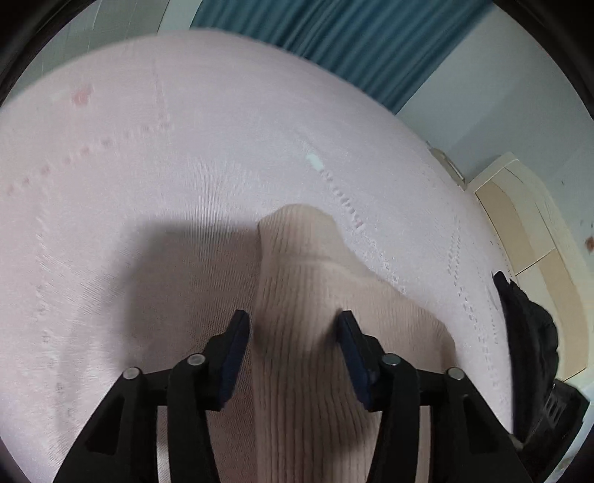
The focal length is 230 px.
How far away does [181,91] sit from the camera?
238mm

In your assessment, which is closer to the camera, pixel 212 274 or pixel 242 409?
pixel 242 409

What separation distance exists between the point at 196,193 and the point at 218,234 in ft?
0.140

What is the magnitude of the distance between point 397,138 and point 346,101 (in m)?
0.226

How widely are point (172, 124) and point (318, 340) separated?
10.05 inches

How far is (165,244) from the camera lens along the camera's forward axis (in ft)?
0.452

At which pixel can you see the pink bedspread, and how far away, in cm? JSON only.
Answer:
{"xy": [185, 148], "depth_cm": 18.8}

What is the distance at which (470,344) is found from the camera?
0.922ft

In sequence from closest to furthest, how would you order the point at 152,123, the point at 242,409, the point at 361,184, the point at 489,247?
the point at 242,409, the point at 152,123, the point at 361,184, the point at 489,247

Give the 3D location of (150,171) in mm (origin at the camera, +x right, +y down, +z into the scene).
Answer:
(-123, -73, 157)

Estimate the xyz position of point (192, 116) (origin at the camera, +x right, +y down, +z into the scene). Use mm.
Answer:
(-123, -170, 218)

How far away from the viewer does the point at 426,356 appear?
191mm

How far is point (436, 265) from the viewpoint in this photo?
32.5 cm

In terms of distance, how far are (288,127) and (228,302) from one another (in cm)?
27.9

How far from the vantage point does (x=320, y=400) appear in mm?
92

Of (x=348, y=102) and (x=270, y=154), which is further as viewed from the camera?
(x=348, y=102)

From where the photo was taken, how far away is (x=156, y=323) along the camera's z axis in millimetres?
112

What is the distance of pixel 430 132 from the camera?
1.597 m
